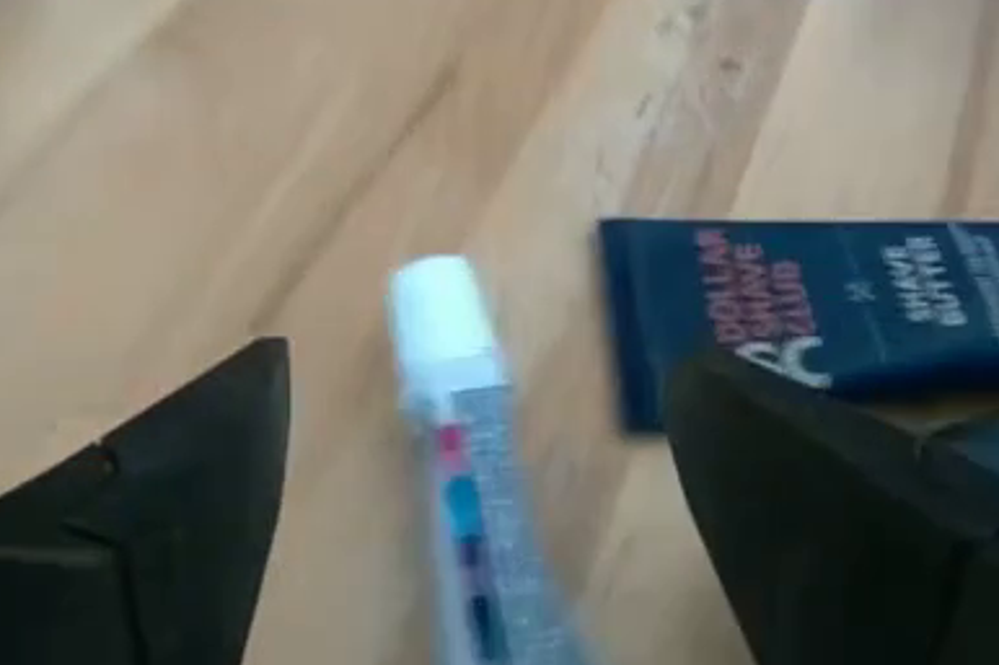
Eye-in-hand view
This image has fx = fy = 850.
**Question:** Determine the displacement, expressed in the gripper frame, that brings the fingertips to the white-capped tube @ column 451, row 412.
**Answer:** Left by 0.2 cm, down by 1.7 cm, forward by 1.6 cm

